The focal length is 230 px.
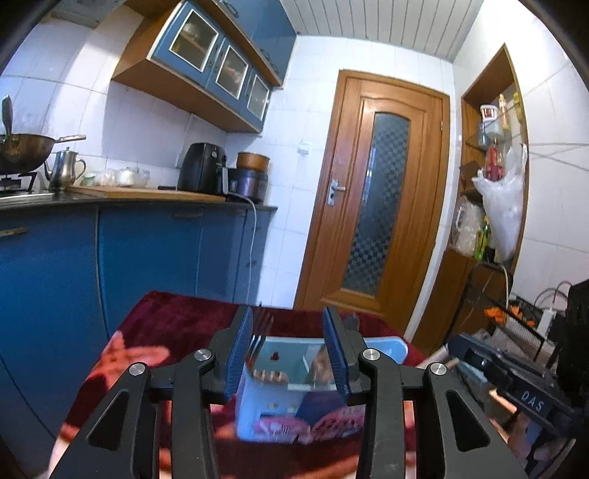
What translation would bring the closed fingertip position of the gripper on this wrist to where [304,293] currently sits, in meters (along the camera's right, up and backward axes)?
(0.108, -0.260, -1.493)

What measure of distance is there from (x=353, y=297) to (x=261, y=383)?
1.469 metres

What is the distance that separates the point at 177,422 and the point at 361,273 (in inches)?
61.05

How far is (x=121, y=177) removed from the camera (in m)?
0.692

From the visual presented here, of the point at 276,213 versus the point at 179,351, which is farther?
the point at 276,213

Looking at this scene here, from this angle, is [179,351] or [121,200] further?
[121,200]

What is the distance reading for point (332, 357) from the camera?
0.091m

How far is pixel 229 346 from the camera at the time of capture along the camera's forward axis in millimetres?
83

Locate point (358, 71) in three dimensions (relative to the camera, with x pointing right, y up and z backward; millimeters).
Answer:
(513, 1357, -1248)

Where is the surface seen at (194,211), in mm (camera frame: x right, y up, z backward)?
(-358, 154, -797)

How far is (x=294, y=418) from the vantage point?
0.165 meters

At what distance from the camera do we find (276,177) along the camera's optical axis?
1554mm

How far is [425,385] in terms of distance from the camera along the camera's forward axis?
6.2cm

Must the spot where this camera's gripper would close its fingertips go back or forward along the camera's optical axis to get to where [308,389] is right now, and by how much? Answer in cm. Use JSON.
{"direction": "forward", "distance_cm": 2.5}

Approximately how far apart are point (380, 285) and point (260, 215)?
3.063 ft

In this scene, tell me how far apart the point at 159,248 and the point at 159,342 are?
0.461 m

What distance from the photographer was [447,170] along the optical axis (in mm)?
1204

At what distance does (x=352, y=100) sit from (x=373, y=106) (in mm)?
151

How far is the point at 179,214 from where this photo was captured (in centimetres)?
72.2

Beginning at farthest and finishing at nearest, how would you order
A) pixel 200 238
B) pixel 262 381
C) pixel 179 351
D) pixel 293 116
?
pixel 293 116
pixel 200 238
pixel 179 351
pixel 262 381

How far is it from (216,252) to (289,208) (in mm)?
706

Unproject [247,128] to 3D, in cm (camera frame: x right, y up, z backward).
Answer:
(-29.9, 87.8, -142.5)

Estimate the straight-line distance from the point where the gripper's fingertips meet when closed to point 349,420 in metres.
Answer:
0.163

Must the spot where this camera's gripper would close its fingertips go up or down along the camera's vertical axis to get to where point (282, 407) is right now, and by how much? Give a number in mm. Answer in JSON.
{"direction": "down", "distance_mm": 98}

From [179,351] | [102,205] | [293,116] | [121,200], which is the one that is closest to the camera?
[179,351]

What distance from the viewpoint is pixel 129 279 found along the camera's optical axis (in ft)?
1.834

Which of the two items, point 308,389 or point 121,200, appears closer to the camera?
point 308,389
